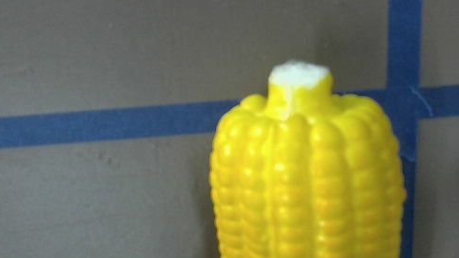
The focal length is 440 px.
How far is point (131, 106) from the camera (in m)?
0.136
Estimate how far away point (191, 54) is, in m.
0.131
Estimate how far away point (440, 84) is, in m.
0.134
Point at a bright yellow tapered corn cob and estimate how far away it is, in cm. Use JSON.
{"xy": [307, 187], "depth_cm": 9.4}
